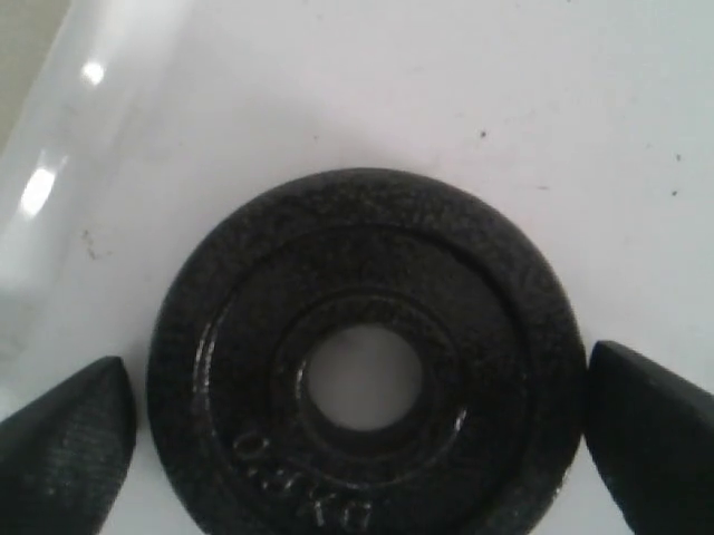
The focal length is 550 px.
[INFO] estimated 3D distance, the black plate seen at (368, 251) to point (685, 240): 74 mm
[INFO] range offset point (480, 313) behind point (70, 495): 40 mm
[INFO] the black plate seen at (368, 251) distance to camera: 114 mm
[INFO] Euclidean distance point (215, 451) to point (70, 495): 43 mm
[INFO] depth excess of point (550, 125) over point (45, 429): 40 mm
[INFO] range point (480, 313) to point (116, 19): 99 mm
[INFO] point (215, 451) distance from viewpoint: 116 mm
